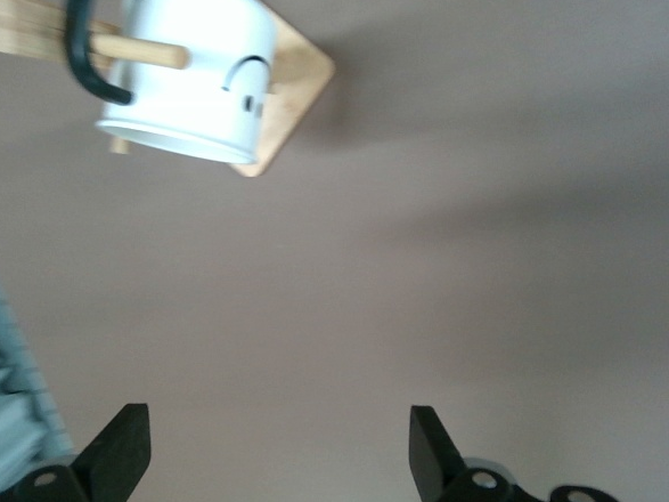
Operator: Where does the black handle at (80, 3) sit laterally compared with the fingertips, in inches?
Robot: 3.7 in left to line up with the black handle at (80, 3).
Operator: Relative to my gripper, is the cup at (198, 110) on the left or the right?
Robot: Confirmed: left.
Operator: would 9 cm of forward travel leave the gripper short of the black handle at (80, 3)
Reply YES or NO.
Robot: NO
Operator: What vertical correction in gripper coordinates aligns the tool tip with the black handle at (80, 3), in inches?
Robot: The up/down offset of the black handle at (80, 3) from the tool axis, in the end effector's frame, is 7.0 in up.
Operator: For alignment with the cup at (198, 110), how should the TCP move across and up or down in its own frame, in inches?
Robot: The alignment correction needed for the cup at (198, 110) in the gripper frame is 1.9 in left and 5.4 in up.
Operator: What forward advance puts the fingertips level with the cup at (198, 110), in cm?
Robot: Roughly 8.1 cm ahead of the tips.
